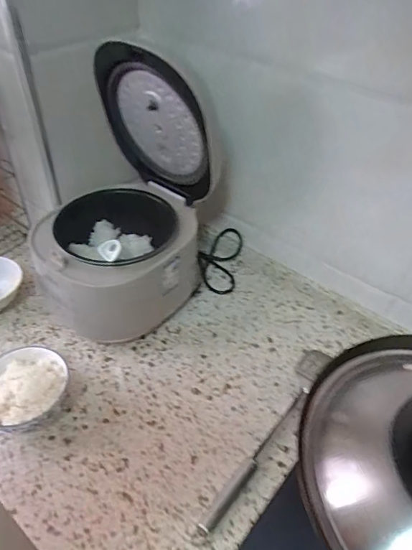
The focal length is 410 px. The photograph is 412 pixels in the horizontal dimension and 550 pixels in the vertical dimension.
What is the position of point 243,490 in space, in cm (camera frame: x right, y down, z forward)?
(5.1, 29.0, 55.7)

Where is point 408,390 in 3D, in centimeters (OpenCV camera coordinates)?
(25.3, 14.4, 51.6)

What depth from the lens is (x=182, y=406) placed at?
2.121 ft

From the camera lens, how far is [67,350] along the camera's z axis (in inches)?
28.01

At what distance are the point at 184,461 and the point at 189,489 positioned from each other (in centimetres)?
3.8

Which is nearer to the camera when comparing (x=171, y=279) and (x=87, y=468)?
(x=87, y=468)

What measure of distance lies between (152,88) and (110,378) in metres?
0.467

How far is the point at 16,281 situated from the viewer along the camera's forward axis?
0.752 metres

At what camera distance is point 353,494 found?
19.11 inches

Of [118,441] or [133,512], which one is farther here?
[118,441]

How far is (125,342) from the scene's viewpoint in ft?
2.368

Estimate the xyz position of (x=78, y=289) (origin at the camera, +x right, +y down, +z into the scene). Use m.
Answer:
(-0.187, 0.021, 0.607)

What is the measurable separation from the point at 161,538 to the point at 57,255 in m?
0.411

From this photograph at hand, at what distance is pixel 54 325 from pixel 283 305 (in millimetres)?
430

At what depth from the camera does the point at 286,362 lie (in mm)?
713

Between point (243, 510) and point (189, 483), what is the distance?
0.079 meters

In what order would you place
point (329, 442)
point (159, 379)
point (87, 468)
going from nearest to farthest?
point (329, 442) < point (87, 468) < point (159, 379)

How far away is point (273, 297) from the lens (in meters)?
0.819

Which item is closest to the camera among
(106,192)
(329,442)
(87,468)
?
(329,442)

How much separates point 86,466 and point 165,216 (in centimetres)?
43.5

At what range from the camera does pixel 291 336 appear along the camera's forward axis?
75.7cm

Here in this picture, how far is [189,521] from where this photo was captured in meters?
0.530

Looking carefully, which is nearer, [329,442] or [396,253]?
[329,442]
